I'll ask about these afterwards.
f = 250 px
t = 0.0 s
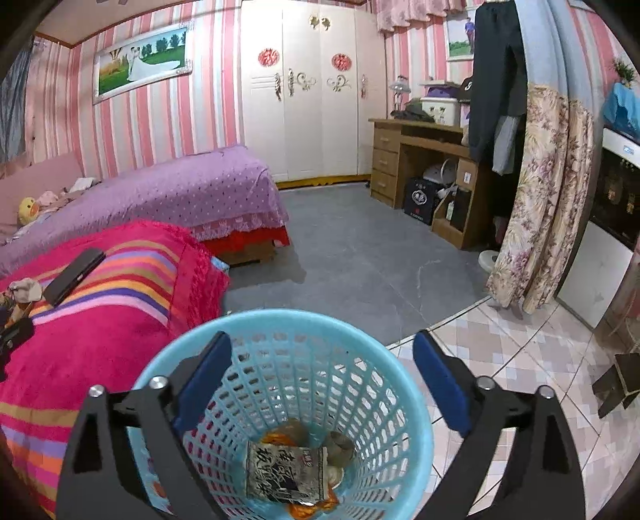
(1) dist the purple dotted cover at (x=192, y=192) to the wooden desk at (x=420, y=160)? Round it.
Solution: 1.6 metres
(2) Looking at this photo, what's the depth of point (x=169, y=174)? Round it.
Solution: The camera is 1.2 metres from point (x=169, y=174).
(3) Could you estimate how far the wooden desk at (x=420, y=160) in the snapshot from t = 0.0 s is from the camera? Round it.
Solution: 1.7 metres from the camera.
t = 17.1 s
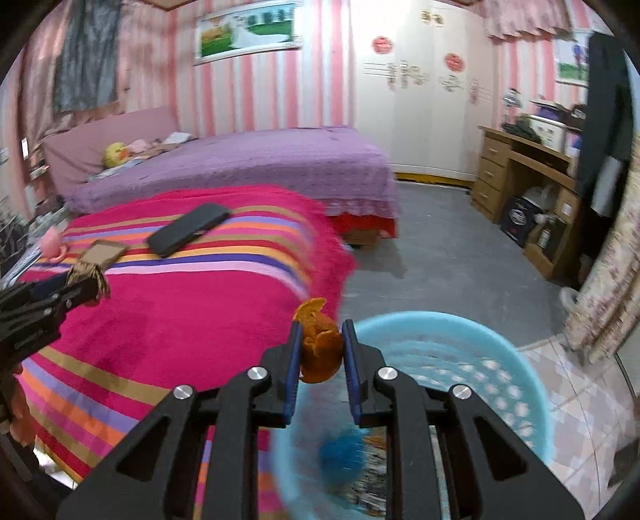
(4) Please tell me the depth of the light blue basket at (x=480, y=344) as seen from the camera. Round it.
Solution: It's roughly 0.2 metres from the lens.
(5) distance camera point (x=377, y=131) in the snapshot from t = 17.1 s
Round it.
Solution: About 2.1 metres from the camera.
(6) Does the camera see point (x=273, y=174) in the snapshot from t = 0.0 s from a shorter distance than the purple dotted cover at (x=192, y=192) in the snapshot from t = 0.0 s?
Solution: no
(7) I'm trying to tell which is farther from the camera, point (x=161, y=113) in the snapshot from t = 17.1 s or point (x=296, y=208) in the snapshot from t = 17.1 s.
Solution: That's point (x=161, y=113) in the snapshot from t = 17.1 s.
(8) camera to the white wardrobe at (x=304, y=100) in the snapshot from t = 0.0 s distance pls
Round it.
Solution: Maybe 2.0 metres.
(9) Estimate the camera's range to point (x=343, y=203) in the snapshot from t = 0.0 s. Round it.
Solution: The depth is 2.1 metres.
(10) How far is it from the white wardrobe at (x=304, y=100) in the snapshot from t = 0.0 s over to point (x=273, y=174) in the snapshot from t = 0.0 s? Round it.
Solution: About 0.8 metres, straight-line.
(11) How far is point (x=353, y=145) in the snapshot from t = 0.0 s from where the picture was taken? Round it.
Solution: Roughly 2.4 metres from the viewpoint.
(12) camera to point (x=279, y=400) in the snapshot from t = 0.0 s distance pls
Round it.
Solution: It's about 0.3 metres away.
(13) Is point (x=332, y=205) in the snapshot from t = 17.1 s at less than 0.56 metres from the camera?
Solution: no
